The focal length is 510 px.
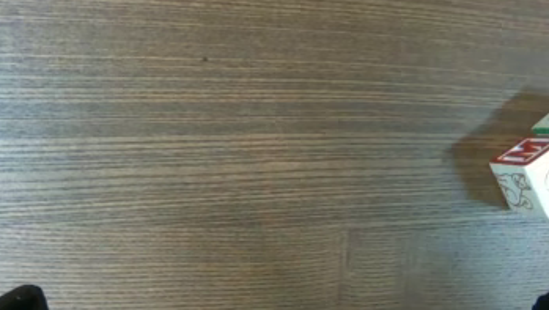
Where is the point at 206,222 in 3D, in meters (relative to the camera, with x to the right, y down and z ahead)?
(-0.030, 0.030, 0.232)

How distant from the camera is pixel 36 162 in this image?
0.706ft

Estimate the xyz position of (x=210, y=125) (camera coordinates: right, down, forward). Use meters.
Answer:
(-0.029, -0.014, 0.231)

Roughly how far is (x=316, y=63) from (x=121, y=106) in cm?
9.0

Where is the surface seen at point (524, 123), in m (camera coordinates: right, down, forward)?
(0.136, -0.017, 0.269)

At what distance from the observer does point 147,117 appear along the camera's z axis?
22.4 cm

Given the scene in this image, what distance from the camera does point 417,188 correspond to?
25.5cm

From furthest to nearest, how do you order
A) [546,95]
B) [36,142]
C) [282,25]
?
[546,95], [282,25], [36,142]

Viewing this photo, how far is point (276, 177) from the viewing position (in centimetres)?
23.8

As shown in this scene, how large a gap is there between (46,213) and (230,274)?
8.2 cm

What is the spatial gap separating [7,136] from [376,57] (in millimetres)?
168

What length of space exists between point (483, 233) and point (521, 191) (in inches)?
1.24

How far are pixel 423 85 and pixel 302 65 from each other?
0.212 ft

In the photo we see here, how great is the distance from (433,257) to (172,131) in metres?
0.144

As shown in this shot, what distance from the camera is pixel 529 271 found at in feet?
0.894

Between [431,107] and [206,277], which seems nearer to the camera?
[206,277]

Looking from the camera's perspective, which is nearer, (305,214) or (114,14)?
(114,14)

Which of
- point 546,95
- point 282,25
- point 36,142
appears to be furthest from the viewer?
point 546,95

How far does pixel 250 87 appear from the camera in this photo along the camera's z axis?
0.768 ft

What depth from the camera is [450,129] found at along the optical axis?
259mm

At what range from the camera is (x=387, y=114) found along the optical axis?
0.250 metres

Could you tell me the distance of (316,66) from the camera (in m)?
0.241

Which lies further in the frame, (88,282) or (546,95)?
(546,95)
